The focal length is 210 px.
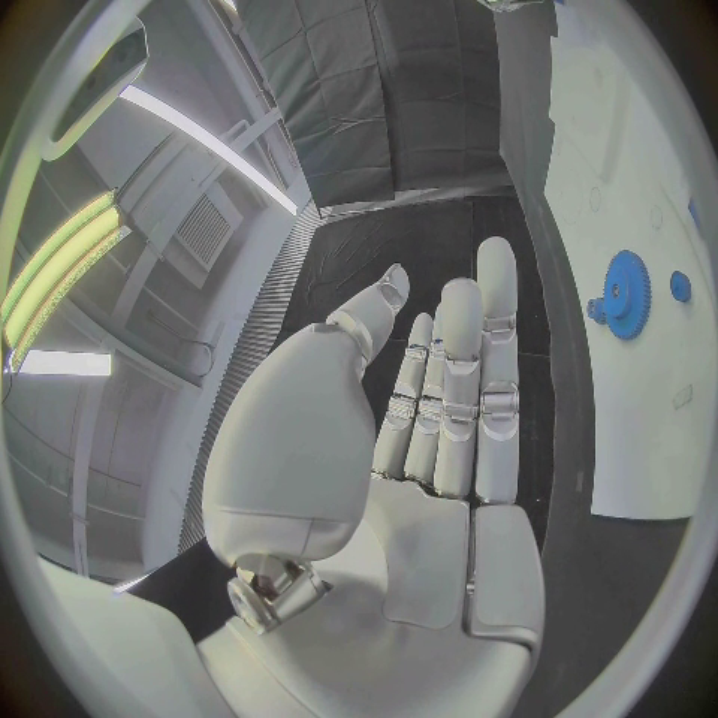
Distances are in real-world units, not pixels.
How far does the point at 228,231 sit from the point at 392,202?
5.361ft

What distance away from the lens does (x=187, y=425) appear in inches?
46.63

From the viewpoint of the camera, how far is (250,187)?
1.81 metres

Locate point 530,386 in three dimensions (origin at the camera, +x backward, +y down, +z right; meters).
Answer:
(-0.589, 0.076, 0.604)

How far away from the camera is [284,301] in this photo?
1238 mm

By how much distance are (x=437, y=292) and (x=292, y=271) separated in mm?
1009

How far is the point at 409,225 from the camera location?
106.8 cm

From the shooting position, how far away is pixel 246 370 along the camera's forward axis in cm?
114.2

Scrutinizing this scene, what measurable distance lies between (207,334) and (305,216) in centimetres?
124.2

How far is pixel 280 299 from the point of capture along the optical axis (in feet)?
4.15

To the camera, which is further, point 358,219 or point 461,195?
point 358,219

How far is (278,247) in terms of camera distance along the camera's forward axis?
1595 mm

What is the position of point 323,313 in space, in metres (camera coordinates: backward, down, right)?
(-1.039, -0.198, -0.206)

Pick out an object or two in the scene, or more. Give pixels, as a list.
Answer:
- blue gear (623, 287)

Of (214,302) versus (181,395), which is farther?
(214,302)

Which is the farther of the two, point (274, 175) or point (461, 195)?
point (274, 175)

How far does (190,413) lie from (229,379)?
49.6cm

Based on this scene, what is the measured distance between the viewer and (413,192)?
1187 mm
